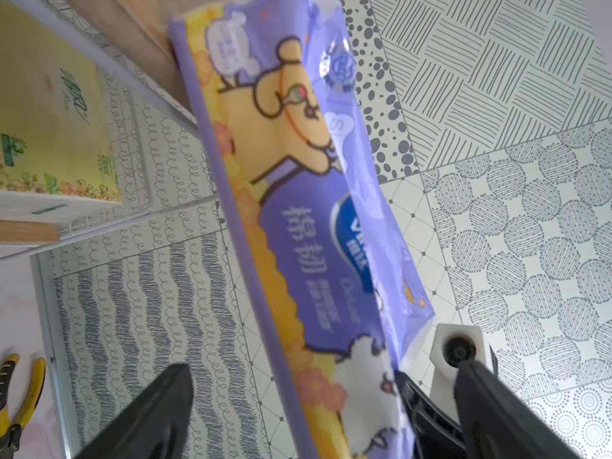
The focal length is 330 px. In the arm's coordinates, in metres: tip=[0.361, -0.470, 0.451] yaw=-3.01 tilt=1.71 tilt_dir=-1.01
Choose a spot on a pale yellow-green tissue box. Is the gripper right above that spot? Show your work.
Pale yellow-green tissue box: pixel (35, 140)
Where the gripper would land: (291, 392)
Offset right in the image ≈ -0.120 m
Offset up in the image ≈ 0.074 m
Image right, in the arm's axes = (cos(yaw), sin(yaw)) = (cos(-3.01), sin(-3.01)) = (-0.991, -0.131)
Image up, in the arm's axes = (-sin(yaw), cos(yaw)) = (0.131, -0.991)
Move = offset right * image right + offset up * image up = -0.120 * (-0.991, -0.131) + 0.074 * (0.131, -0.991) = (0.129, -0.058) m
New position = tip + move = (0.361, -0.470) + (0.129, -0.058) = (0.490, -0.528) m
Distance to move = sqrt(0.129^2 + (-0.058)^2) = 0.141 m
Lined up (within 0.02 m)? 0.141 >= 0.02, so no
